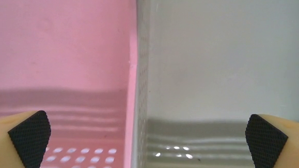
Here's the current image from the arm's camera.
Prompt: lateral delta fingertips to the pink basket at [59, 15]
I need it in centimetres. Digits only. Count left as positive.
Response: 10.0

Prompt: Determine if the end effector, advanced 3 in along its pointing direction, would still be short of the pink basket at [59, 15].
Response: yes

